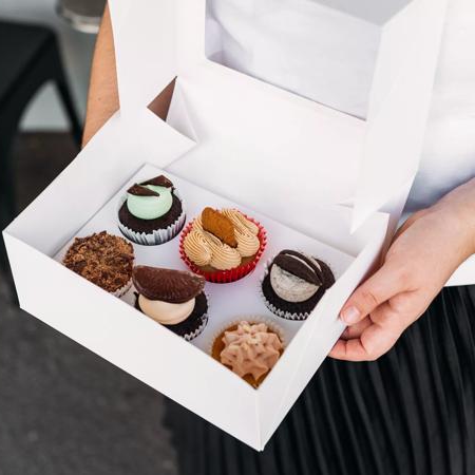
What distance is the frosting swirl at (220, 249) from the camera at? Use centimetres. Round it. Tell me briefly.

95 cm, roughly.

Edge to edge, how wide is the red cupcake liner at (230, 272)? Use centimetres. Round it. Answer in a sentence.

My estimate is 7 cm.

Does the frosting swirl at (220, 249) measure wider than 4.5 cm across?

yes

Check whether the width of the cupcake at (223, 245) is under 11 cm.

yes

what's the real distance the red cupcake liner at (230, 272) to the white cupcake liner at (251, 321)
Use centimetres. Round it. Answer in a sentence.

I'd say 5 cm.

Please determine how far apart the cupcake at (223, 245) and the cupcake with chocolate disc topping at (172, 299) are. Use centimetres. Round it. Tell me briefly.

Somewhere around 8 cm.

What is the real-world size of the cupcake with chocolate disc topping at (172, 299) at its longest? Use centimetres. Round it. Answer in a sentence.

It's about 7 cm long.

